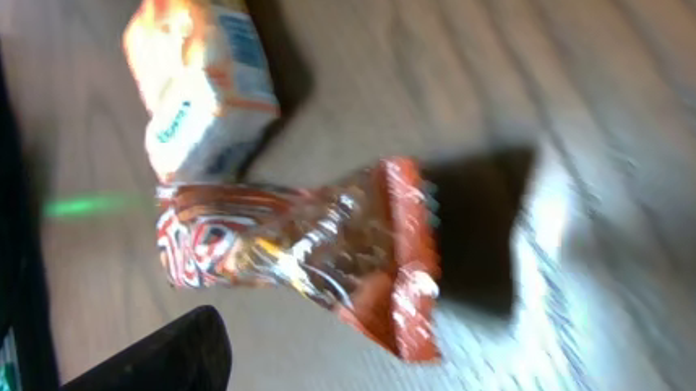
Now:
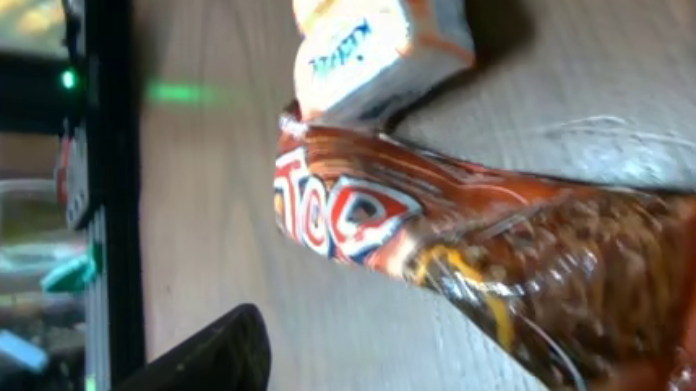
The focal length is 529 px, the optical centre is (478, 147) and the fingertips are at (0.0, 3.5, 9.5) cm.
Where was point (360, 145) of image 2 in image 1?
[216, 193]
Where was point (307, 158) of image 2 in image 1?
[176, 211]
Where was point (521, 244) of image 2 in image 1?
[300, 219]
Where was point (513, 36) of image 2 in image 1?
[303, 89]
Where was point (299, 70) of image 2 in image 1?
[149, 143]
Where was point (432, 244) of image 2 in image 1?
[252, 238]
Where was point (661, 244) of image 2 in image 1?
[365, 192]
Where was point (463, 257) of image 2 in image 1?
[268, 239]
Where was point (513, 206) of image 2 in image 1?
[304, 201]
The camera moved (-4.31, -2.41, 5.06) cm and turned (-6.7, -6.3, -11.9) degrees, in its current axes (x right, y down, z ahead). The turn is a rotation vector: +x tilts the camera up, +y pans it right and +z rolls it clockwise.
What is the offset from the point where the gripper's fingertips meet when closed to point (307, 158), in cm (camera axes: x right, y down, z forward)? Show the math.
Match in image 1: (176, 211)
Lens distortion: small
Without the rotation = (176, 211) rotated by (6.7, 6.3, 11.9) degrees = (249, 93)
Shift in y = 93 - 158 = -65 px
Pixels from centre = 93 - 147 = -54 px
Depth = (focal length · move down - pixels from centre · move ahead) / shift = (529 · (-2.41) - (-54) · 5.06) / (-65) = (-1274.89 - (-273.24)) / (-65) = -1001.65 / (-65) = 15.4 cm
Right of the camera = (x - centre x) · depth / focal length = (307 - 478) · 15.4 / 529 = -5.0 cm
Down from the camera = (y - centre y) · depth / focal length = (158 - 147) · 15.4 / 529 = 0.3 cm
Offset = (right, down, depth) - fingertips = (-5.0, 0.3, 15.4) - (0.0, 3.5, 9.5) = (-5.0, -3.2, 5.9) cm
If I closed now, would that point be between the fingertips? no
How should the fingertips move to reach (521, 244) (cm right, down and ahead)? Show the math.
Match in image 1: (300, 219)
Lens distortion: small
Without the rotation = (300, 219) rotated by (6.7, 6.3, 11.9) degrees = (359, 125)
Shift in x = 359 - 521 = -162 px
Pixels from centre = 359 - 478 = -119 px
Depth = (focal length · move right - pixels from centre · move ahead) / shift = (529 · (-4.31) - (-119) · 5.06) / (-162) = (-2279.99 - (-602.14)) / (-162) = -1677.85 / (-162) = 10.4 cm
Right of the camera = (x - centre x) · depth / focal length = (521 - 478) · 10.4 / 529 = 0.8 cm
Down from the camera = (y - centre y) · depth / focal length = (244 - 147) · 10.4 / 529 = 1.9 cm
Offset = (right, down, depth) - fingertips = (0.8, 1.9, 10.4) - (0.0, 3.5, 9.5) = (0.8, -1.6, 0.9) cm
If I closed now, would that point be between the fingertips? maybe
